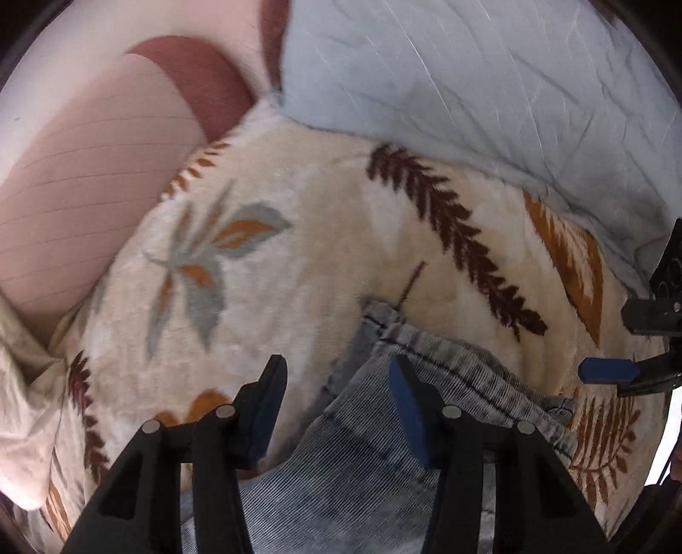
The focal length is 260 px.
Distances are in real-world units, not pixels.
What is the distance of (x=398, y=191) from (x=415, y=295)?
0.313 ft

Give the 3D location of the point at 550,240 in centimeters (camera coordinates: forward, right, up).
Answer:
(18.4, 19.8, 5.1)

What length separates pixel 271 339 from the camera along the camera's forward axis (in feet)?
0.55

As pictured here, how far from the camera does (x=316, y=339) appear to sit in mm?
164

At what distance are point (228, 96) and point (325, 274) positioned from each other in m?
0.30

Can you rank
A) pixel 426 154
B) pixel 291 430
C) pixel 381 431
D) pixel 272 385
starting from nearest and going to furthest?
pixel 272 385
pixel 381 431
pixel 291 430
pixel 426 154

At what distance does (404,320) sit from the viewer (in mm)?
165

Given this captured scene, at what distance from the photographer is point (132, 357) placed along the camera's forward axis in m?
0.17

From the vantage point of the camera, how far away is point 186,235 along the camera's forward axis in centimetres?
21.4

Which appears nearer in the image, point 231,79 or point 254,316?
point 254,316

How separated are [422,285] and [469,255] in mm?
50

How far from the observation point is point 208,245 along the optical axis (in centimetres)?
20.5

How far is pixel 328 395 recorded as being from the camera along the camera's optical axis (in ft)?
0.49

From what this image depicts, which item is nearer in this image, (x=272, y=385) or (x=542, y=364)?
(x=272, y=385)

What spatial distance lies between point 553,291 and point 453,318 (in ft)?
0.35

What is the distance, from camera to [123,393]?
0.16 meters

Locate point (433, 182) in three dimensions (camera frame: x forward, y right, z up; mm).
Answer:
(213, 87, 102)
